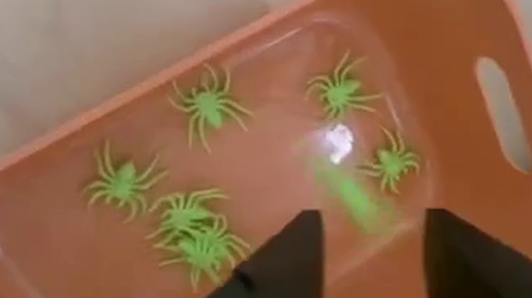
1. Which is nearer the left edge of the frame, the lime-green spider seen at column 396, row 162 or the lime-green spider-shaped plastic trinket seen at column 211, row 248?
The lime-green spider-shaped plastic trinket.
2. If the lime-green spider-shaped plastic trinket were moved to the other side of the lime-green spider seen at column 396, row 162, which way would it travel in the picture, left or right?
Right.
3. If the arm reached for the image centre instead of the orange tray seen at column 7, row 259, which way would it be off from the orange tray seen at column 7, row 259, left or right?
Right.
